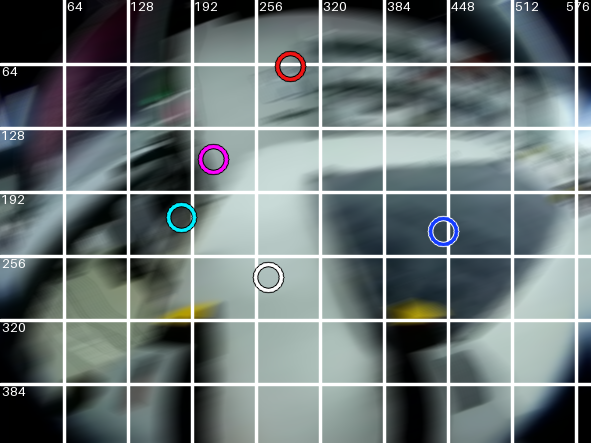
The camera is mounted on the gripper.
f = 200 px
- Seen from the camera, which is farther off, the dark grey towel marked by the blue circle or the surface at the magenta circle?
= surface at the magenta circle
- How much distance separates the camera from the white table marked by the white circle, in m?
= 0.17
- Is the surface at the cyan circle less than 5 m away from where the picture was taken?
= Yes
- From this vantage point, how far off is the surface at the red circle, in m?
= 1.93
